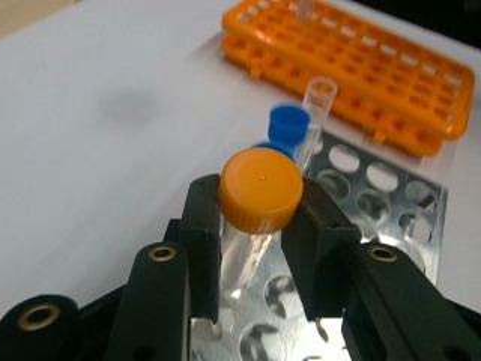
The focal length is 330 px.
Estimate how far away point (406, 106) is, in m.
0.277
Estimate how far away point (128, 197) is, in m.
0.239
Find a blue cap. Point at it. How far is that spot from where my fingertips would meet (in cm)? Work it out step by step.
Where the fingertips would meet: at (250, 202), depth ≈ 11.4 cm
Blue cap: at (289, 118), depth ≈ 13.2 cm
Forward = object depth − fingertip depth = 13.2 − 11.4 = 1.8 cm
Right of the fingertips ≈ 1.7 cm
Down from the fingertips ≈ -3.3 cm
Distance = √(forward² + right² + down²) = √(1.8² + 1.7² + (-3.3)²) = 4.1 cm
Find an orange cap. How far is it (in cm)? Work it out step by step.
Pixel: (260, 178)
Edge pixels: (221, 174), (297, 207)
Size in the image = √((297 − 221)² + (207 − 174)²) = 83 px
Actual size ≈ 2.1 cm
Distance from the camera = focal length × actual size ÷ size in the image = 330 × 2.1 ÷ 83 = 8.3 cm
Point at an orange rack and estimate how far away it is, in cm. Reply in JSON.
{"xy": [405, 94], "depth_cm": 28.8}
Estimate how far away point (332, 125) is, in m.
0.321
